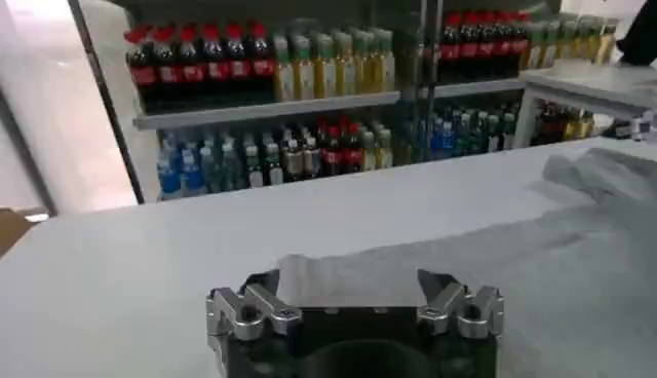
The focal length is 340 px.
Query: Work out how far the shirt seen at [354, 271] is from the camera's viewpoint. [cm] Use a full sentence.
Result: The picture puts the shirt seen at [354, 271] at a depth of 30.0 centimeters.
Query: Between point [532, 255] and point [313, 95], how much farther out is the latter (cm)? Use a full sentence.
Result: Depth-wise, point [313, 95] exceeds point [532, 255] by 85.1 centimeters.
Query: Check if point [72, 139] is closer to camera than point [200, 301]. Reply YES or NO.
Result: NO
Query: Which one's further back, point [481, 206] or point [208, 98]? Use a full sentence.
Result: When point [481, 206] and point [208, 98] are compared by camera distance, the farther is point [208, 98].
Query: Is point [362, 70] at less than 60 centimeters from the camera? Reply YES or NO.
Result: NO
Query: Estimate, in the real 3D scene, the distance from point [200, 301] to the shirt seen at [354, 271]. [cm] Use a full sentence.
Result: As the crow flies, point [200, 301] to the shirt seen at [354, 271] is 13.1 centimeters.
